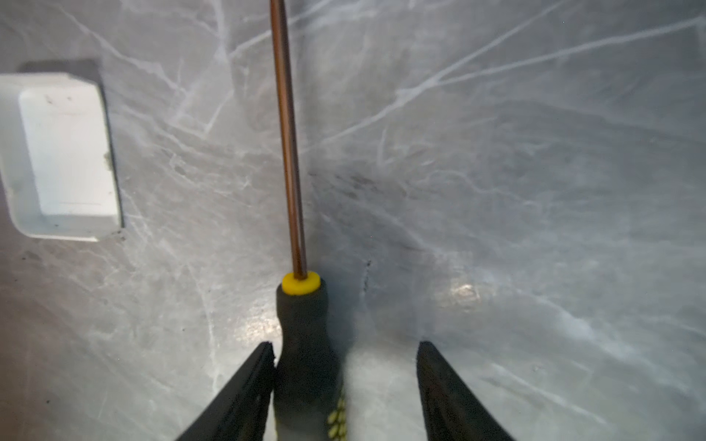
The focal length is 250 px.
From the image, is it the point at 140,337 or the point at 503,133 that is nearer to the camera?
the point at 503,133

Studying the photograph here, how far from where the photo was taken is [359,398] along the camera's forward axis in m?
0.11

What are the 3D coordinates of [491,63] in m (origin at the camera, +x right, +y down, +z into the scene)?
(0.048, -0.046, 0.081)

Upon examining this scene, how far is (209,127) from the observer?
9.3 centimetres

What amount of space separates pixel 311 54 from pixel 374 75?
0.02m

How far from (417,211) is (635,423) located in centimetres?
12.2

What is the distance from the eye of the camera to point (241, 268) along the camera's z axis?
0.10 m

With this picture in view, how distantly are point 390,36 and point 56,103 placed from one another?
0.414ft

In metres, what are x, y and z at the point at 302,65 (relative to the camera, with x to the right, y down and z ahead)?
(-0.015, -0.049, 0.087)

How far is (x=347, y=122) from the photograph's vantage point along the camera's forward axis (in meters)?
0.09

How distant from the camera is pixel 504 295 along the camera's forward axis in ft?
0.31

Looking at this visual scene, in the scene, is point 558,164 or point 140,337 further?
point 140,337

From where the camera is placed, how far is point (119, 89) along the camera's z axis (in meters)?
0.09

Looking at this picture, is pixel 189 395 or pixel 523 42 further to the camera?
pixel 189 395

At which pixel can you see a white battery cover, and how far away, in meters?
(65, 153), 0.097 meters

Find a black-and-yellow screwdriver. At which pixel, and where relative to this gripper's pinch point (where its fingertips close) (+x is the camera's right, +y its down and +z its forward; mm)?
[306,344], offset (-12, -9, -10)

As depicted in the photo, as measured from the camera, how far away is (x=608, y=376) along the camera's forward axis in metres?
0.10

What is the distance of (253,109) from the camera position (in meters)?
0.09

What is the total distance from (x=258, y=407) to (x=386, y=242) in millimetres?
67
